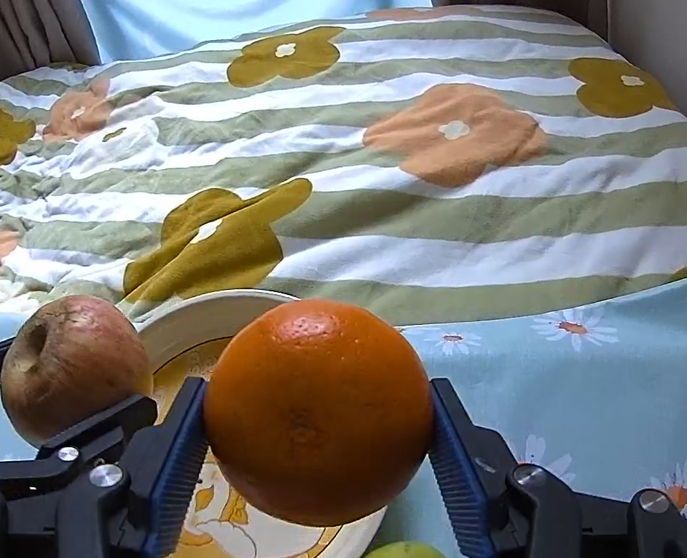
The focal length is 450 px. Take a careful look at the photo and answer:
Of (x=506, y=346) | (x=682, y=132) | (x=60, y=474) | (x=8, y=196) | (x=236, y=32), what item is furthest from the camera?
(x=236, y=32)

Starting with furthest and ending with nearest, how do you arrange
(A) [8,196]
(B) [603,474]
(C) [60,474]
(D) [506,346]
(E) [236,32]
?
(E) [236,32]
(A) [8,196]
(D) [506,346]
(B) [603,474]
(C) [60,474]

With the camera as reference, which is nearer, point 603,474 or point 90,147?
point 603,474

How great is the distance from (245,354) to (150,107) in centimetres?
96.3

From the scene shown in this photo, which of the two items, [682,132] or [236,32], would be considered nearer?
[682,132]

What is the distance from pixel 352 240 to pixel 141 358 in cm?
41.5

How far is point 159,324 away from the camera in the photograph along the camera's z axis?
0.274 m

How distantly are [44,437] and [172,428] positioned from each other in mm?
100

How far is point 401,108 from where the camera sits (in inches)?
28.90

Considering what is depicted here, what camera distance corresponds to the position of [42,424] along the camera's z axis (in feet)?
0.448

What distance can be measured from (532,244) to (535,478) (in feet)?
1.649

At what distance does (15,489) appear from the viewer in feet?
0.320

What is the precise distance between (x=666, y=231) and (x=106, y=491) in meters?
0.618

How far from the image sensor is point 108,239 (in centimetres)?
67.4

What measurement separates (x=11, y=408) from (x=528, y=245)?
540mm

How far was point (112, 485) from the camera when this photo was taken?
2.59 inches

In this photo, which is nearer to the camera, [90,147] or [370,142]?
[370,142]

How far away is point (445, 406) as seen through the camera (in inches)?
3.83

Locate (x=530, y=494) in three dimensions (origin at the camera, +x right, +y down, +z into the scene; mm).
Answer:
(33, 38, 67)

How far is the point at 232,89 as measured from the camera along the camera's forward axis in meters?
0.865

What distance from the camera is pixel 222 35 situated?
1277 mm

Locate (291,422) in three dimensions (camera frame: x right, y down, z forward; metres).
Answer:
(-0.010, 0.029, 0.087)

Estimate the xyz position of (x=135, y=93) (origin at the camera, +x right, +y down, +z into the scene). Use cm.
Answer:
(-49.1, -44.6, 92.1)
